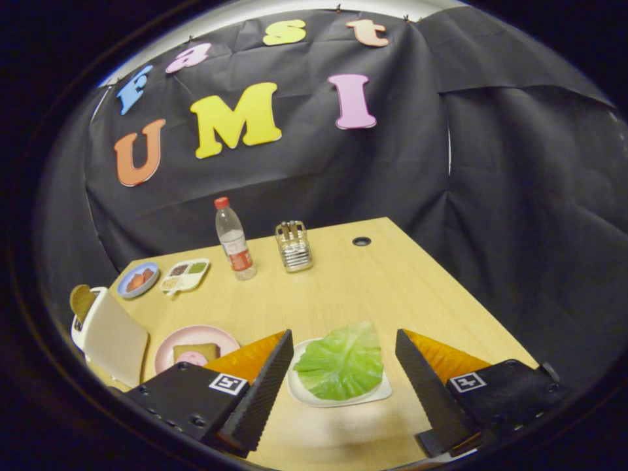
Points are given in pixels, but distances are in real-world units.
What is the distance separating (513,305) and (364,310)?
0.650 m

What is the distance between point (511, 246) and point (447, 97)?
734 millimetres

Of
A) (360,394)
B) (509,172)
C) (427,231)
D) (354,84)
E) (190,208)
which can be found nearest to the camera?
(360,394)

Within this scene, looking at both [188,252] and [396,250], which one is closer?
[396,250]

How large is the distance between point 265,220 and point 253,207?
0.078 meters

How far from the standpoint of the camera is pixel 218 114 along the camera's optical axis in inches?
25.52

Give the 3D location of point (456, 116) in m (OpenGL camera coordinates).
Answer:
(0.530, 0.562, -0.557)

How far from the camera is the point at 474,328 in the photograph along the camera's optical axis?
265 mm

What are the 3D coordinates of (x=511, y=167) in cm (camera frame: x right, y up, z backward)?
(61.2, 26.7, -41.1)

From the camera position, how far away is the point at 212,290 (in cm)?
50.4

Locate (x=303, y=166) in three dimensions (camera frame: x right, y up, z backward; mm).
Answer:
(-51, 312, -798)

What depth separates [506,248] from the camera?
19.87 inches

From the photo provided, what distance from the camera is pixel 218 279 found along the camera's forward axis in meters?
0.555

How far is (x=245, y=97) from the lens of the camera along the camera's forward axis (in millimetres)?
632

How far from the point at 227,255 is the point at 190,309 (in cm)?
19.4

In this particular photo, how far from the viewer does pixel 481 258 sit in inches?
25.10

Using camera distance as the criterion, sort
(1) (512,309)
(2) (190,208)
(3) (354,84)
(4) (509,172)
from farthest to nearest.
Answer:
(2) (190,208), (3) (354,84), (1) (512,309), (4) (509,172)

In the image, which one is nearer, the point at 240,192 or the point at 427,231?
the point at 240,192

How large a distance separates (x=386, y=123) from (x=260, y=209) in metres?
0.664

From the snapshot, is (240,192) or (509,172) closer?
(509,172)

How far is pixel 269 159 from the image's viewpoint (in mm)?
774

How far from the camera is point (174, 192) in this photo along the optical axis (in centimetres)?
74.4

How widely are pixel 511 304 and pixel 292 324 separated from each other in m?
0.785
